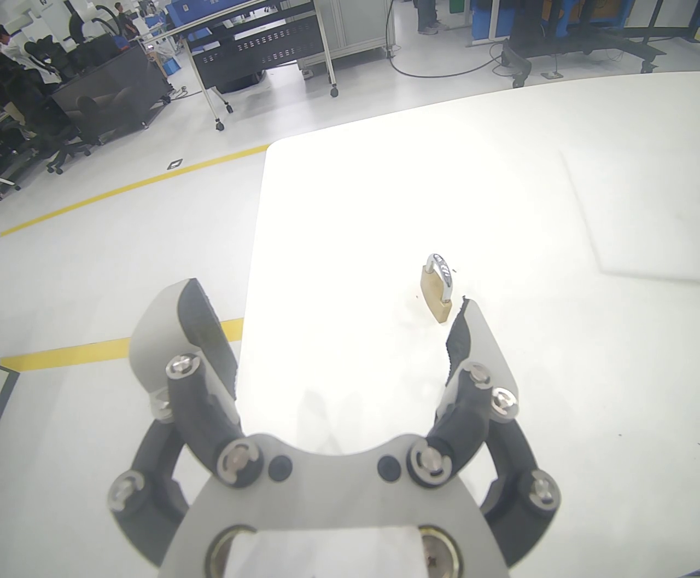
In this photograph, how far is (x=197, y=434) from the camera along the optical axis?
0.212ft

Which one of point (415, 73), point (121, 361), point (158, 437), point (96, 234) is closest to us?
point (158, 437)

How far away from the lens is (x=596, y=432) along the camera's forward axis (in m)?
0.17

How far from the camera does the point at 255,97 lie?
2.58 metres

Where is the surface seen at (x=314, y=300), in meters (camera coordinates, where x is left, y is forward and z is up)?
(0.027, 0.276, -0.012)

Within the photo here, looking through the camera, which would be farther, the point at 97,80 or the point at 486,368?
the point at 97,80

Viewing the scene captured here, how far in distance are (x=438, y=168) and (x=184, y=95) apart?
13.792ft

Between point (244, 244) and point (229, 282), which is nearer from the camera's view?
point (229, 282)

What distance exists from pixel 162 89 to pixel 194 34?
63.12 inches

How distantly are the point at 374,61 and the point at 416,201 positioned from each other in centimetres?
305.6

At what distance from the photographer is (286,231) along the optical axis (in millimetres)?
340

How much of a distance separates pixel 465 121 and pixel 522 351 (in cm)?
36.7

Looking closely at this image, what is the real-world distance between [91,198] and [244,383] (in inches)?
111.31

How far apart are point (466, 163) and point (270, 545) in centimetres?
40.9

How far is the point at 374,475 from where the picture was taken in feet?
0.19

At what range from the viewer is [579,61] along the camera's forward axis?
1824 mm

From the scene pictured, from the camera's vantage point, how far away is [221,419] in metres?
0.07

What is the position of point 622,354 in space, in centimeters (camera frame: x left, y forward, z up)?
(-22.5, 19.1, -5.3)

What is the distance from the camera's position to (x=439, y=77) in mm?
2032

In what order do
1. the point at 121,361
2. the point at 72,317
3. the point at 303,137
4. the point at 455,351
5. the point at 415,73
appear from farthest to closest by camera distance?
1. the point at 415,73
2. the point at 72,317
3. the point at 121,361
4. the point at 303,137
5. the point at 455,351

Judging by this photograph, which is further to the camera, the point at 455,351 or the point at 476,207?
the point at 476,207

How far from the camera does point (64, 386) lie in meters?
1.09

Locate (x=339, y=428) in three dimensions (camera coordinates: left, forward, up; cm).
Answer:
(0.0, 20.7, -11.2)
